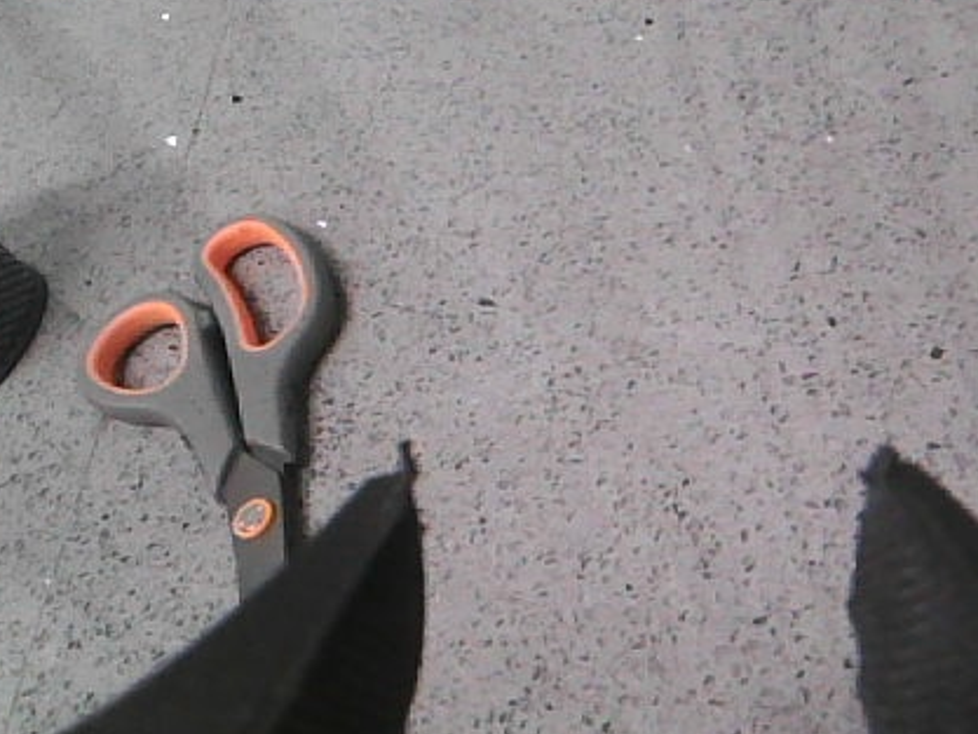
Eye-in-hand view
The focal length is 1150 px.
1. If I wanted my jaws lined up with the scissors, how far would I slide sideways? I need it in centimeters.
Left 11.5 cm.
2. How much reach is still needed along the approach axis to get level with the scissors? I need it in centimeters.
Around 19.1 cm.
